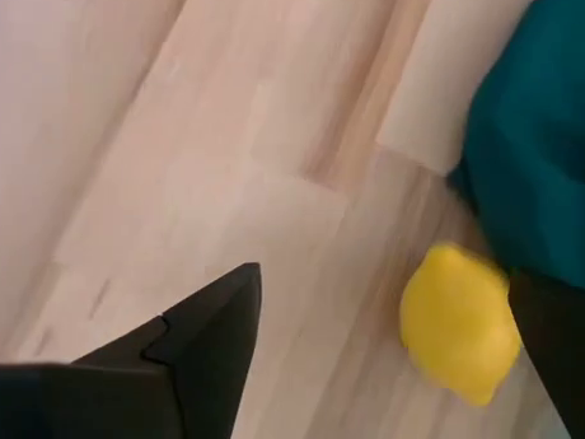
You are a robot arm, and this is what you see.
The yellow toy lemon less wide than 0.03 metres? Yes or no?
no
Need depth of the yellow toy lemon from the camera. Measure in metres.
0.140
